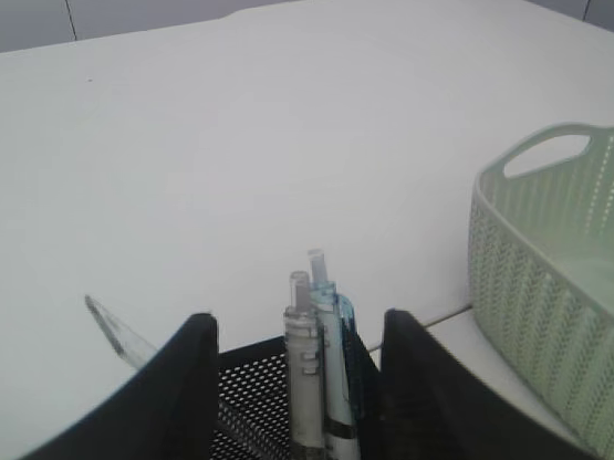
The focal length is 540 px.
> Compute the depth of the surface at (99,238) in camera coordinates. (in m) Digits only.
0.390
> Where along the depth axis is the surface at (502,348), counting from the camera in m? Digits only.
0.305
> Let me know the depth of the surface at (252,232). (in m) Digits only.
0.396
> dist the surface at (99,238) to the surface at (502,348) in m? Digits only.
0.276
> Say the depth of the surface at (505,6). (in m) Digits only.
0.807
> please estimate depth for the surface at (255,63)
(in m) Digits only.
0.638
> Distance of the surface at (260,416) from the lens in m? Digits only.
0.203
